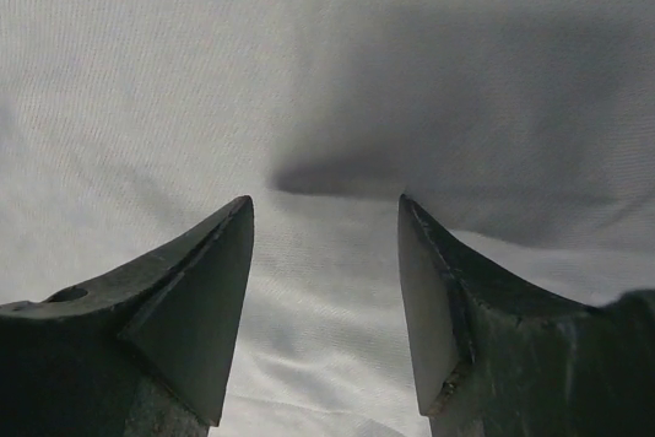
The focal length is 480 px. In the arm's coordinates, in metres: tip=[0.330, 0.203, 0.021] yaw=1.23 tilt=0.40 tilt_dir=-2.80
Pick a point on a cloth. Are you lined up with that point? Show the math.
Cloth: pixel (482, 36)
Going straight down, the gripper lands at: (331, 195)
Gap right in the picture ≈ 0.039 m
Gap up in the picture ≈ 0.056 m
Picture right, in the arm's axes = (cos(yaw), sin(yaw)) = (cos(1.23), sin(1.23)) = (0.334, 0.942)
Picture up, in the arm's axes = (-sin(yaw), cos(yaw)) = (-0.942, 0.334)
Move = gap right × picture right + gap up × picture up = 0.039 × (0.334, 0.942) + 0.056 × (-0.942, 0.334) = (-0.040, 0.055) m
Goal = tip + move = (0.330, 0.203) + (-0.040, 0.055) = (0.290, 0.258) m
Length of the move = √((-0.040)² + 0.055²) = 0.068 m
Lined up (within 0.02 m)? 0.068 ≥ 0.02, so no
